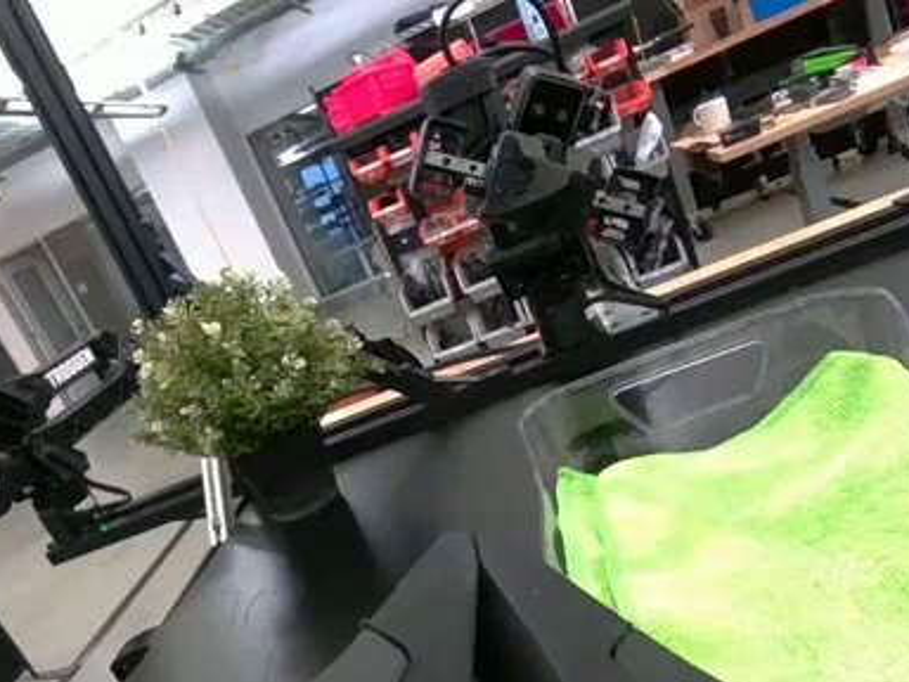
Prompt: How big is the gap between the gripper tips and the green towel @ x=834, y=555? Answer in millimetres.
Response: 197

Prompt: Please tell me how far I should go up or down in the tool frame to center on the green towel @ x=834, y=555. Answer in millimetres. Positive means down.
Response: 71

